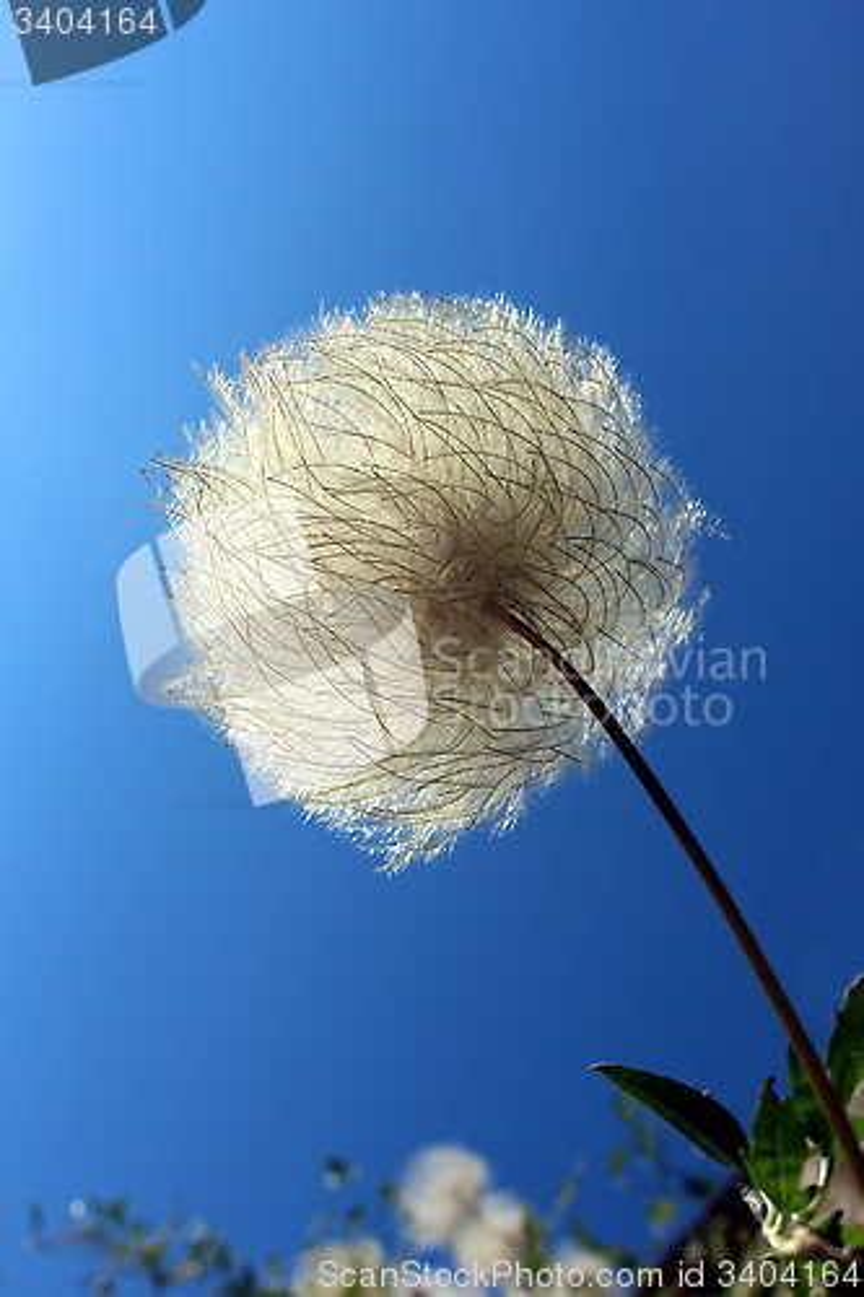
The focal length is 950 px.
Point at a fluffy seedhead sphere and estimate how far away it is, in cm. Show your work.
Pixel: (421, 556)
Endpoints: (333, 821), (515, 307)
Apparent size = sqrt((515 - 333)^2 + (821 - 307)^2) = 545 px
Physical size: about 5.5 cm
Depth = focal length * physical size / apparent size = 950 * 5.5 / 545 = 9.6 cm
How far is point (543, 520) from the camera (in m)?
0.094
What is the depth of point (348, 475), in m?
0.090
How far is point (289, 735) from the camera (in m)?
0.099
